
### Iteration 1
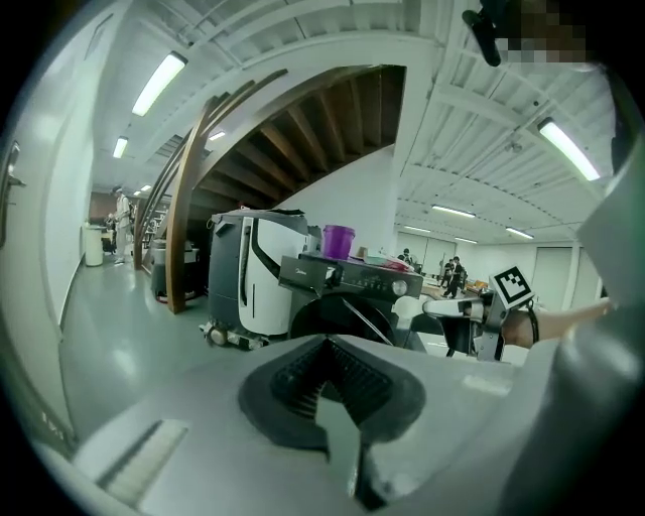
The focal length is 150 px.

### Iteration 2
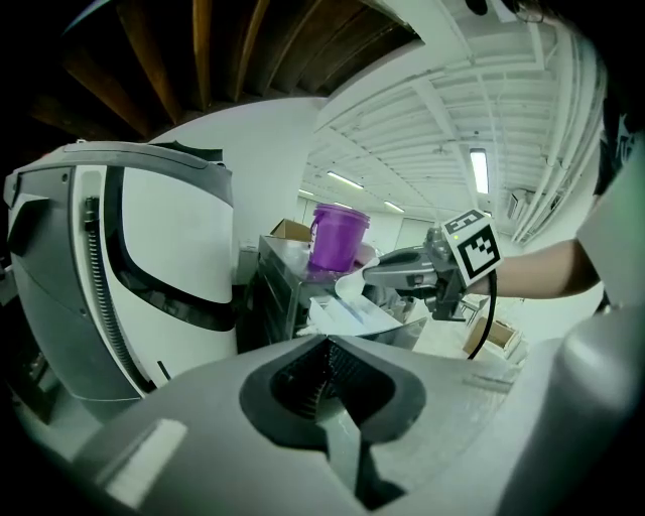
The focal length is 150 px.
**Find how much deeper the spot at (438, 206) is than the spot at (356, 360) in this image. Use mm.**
4228 mm

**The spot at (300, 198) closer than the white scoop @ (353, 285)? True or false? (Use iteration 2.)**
False

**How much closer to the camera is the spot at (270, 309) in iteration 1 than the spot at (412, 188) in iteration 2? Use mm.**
2688 mm

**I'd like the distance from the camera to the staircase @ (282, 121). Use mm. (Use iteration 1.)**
1051 mm

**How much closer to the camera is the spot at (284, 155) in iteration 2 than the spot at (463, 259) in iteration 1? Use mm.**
3033 mm

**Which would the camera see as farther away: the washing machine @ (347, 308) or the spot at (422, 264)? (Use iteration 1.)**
The spot at (422, 264)

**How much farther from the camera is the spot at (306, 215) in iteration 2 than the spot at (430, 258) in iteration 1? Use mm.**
1560 mm

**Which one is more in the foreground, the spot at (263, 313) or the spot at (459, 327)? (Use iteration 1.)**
The spot at (459, 327)

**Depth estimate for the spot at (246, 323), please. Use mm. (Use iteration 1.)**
943 mm

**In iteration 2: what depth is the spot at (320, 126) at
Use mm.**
1772 mm

